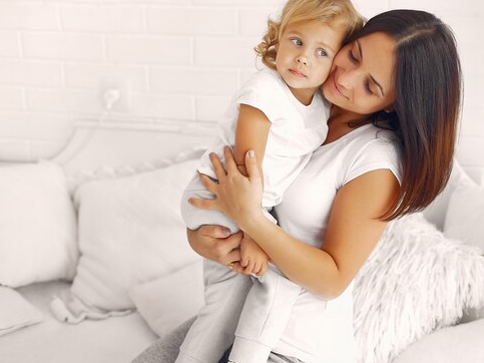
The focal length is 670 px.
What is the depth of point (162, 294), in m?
1.990
